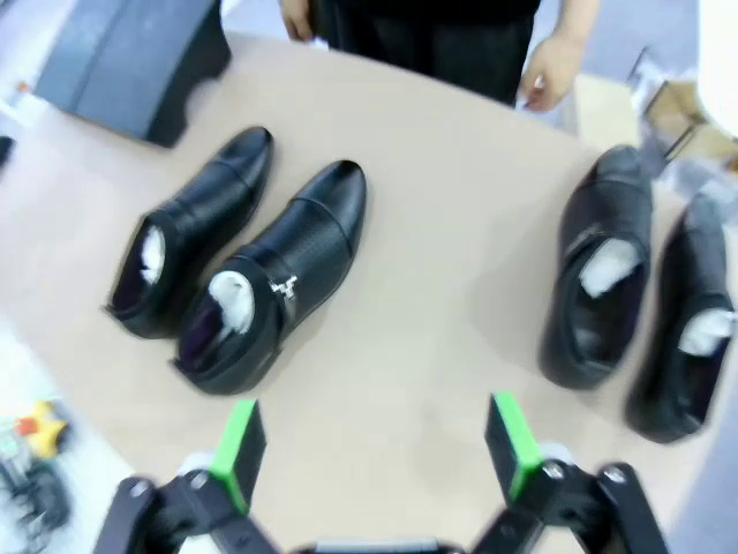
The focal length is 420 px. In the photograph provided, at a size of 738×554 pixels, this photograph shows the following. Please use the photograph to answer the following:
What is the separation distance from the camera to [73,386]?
464mm

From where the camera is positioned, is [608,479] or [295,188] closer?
[608,479]

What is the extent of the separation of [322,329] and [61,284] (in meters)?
0.42

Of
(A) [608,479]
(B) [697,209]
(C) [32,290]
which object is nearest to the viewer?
(A) [608,479]

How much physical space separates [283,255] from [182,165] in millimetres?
252

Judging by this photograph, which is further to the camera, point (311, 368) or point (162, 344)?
point (162, 344)

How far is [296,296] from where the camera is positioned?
0.37 metres

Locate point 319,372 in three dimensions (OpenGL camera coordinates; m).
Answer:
(-0.048, -0.087, -0.411)

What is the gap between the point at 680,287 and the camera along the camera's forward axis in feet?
1.02

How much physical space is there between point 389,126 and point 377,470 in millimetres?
370

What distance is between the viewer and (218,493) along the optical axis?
0.09 metres

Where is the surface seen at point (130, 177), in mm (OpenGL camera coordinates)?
(-338, 153, -519)

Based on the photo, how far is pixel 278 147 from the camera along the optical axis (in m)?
0.48

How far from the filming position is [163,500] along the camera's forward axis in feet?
0.28

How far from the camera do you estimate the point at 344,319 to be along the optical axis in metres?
0.42

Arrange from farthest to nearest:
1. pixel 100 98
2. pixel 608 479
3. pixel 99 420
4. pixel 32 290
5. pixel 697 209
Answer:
pixel 32 290 → pixel 100 98 → pixel 99 420 → pixel 697 209 → pixel 608 479

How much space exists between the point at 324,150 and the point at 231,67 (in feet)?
0.74

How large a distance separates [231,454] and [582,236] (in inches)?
12.81

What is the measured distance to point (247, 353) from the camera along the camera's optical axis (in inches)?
13.99

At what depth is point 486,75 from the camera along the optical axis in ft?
1.80

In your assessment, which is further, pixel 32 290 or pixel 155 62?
pixel 32 290

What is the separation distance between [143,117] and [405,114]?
33.2 centimetres

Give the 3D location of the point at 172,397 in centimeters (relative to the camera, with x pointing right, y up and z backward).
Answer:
(-22.4, -12.9, -43.4)
